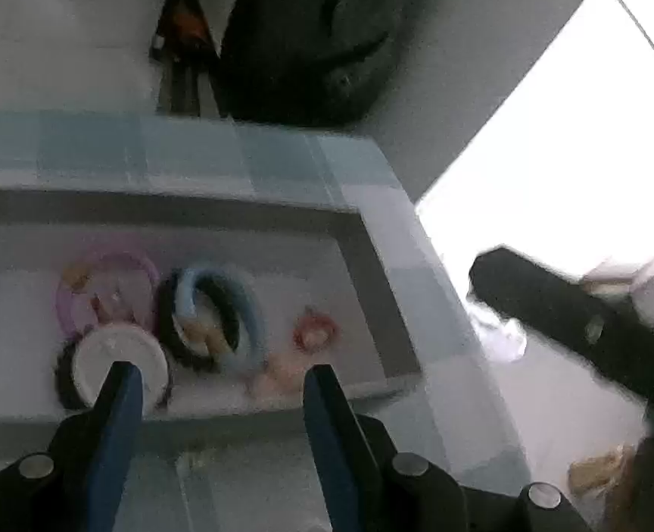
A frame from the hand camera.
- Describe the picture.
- A black gripper reaches towards a shallow tray holding hair ties and other small items, on a pale checked surface, with a dark bag-like object behind.
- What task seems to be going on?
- Picking up or sorting small items in a tray
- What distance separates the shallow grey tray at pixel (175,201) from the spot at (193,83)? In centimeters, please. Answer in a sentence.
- It comes to 94.8 cm.
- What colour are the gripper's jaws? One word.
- Black
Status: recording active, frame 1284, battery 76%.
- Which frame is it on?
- It is on frame 1284.
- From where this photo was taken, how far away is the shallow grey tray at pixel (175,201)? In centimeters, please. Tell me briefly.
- Somewhere near 19.4 cm.
